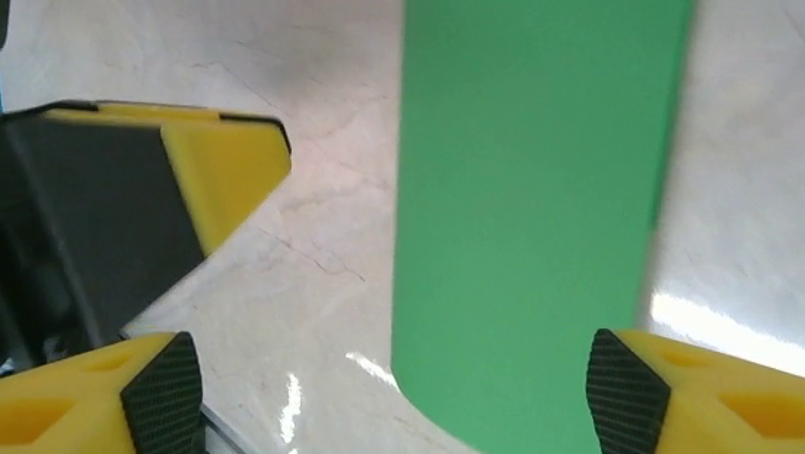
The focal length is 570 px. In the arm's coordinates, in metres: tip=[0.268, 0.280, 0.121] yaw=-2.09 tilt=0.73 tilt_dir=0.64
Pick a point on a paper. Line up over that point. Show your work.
Paper: pixel (537, 158)
Spot straight below the gripper: (622, 201)
Offset right in the image ≈ -0.029 m
Offset up in the image ≈ 0.010 m
Image right, in the arm's axes = (cos(yaw), sin(yaw)) = (cos(-2.09), sin(-2.09)) = (-0.496, -0.868)
Image up, in the arm's axes = (-sin(yaw), cos(yaw)) = (0.868, -0.496)
Move = offset right * image right + offset up * image up = -0.029 * (-0.496, -0.868) + 0.010 * (0.868, -0.496) = (0.023, 0.020) m
Target = tip + move = (0.268, 0.280) + (0.023, 0.020) = (0.291, 0.300) m
Distance to move = sqrt(0.023^2 + 0.020^2) = 0.030 m
Lined up before moving (within 0.02 m)? 0.030 >= 0.02, so no
